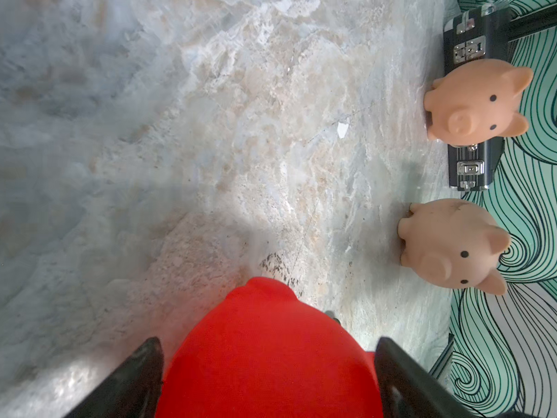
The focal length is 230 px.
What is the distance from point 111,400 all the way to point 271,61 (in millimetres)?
182

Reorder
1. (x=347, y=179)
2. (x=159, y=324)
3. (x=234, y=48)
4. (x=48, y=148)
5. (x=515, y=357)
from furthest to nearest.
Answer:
(x=515, y=357)
(x=347, y=179)
(x=234, y=48)
(x=159, y=324)
(x=48, y=148)

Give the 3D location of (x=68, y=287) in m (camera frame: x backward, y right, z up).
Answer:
(-0.093, -0.089, -0.031)

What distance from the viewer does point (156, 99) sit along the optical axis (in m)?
0.11

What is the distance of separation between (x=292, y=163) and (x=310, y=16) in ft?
0.36

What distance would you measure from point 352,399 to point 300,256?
0.12m

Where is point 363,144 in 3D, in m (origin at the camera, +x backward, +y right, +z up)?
(-0.259, 0.091, 0.065)

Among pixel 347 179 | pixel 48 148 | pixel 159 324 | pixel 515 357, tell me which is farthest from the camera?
pixel 515 357

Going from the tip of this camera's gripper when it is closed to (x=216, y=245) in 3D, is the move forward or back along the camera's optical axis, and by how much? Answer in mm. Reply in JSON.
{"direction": "forward", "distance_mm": 47}

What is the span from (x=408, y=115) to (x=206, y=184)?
328mm

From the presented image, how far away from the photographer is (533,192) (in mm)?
580

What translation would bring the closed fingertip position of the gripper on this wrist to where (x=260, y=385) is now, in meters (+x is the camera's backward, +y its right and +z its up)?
(0.018, -0.001, -0.002)

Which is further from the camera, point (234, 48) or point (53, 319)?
point (234, 48)

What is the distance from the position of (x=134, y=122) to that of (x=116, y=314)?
86 millimetres

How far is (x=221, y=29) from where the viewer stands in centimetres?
13.7

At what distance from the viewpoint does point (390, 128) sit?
30.6 cm

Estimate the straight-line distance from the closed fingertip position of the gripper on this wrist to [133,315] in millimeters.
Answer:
69

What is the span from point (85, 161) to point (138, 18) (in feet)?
0.22

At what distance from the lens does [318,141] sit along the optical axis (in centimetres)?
20.5

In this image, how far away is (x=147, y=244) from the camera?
0.11 meters

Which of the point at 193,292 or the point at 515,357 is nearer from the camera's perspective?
the point at 193,292

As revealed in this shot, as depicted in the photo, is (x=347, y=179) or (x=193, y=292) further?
(x=347, y=179)

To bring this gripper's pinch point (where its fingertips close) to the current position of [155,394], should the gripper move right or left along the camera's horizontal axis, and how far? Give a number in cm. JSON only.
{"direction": "left", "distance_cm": 4.1}

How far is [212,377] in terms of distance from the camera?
7.6cm

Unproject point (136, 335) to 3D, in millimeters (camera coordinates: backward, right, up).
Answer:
(-112, -71, -59)

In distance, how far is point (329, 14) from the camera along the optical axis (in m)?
0.21

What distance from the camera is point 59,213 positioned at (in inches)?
3.56
